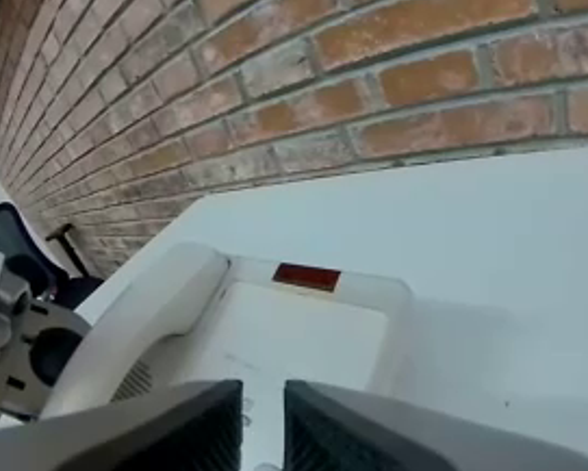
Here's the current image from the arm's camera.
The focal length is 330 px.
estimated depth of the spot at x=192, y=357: 0.171 metres
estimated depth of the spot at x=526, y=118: 0.285 metres
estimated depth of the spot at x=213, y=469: 0.081 metres
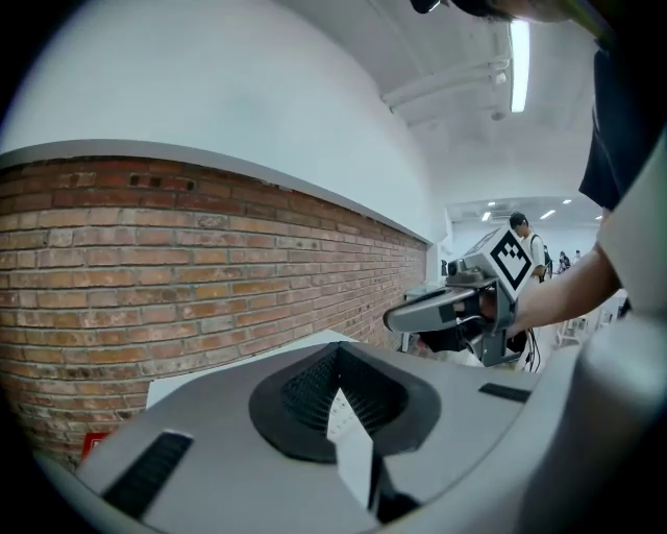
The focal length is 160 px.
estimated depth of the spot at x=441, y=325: 0.135 metres
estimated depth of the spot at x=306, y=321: 0.734 metres
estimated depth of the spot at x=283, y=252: 0.650 metres
